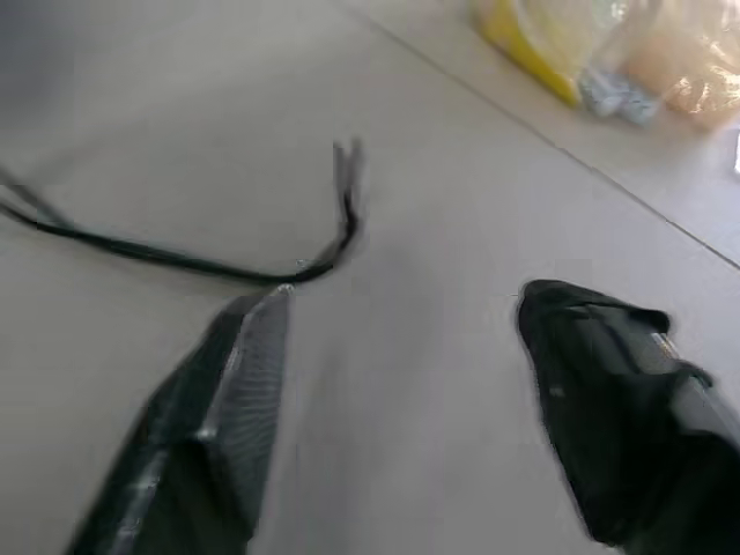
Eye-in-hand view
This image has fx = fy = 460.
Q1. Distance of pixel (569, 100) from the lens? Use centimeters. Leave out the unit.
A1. 22.9

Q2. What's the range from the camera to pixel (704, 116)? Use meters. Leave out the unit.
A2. 0.253

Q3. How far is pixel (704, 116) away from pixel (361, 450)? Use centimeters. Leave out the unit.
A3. 27.4

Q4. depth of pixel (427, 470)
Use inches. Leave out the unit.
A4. 4.2

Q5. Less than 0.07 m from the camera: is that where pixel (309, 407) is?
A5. no

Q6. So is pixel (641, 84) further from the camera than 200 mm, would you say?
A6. yes

